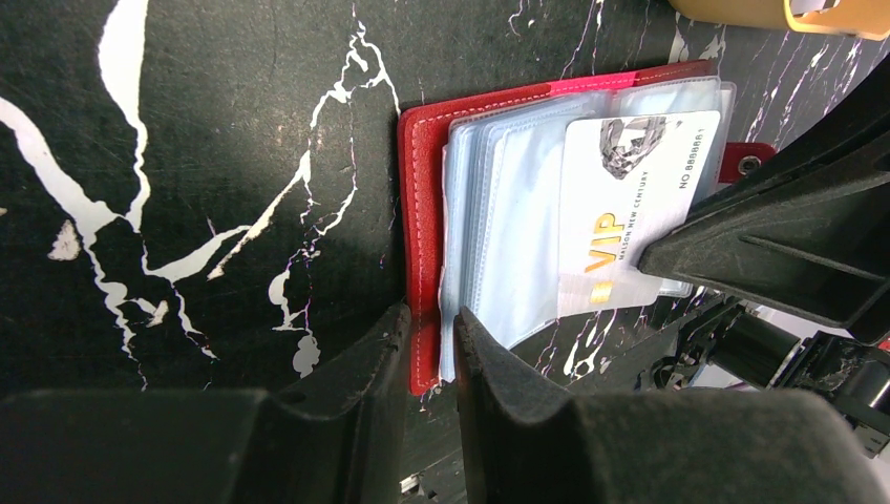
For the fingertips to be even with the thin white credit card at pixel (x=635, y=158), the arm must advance 0.043 meters.
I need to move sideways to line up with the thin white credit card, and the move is 0.070 meters right.
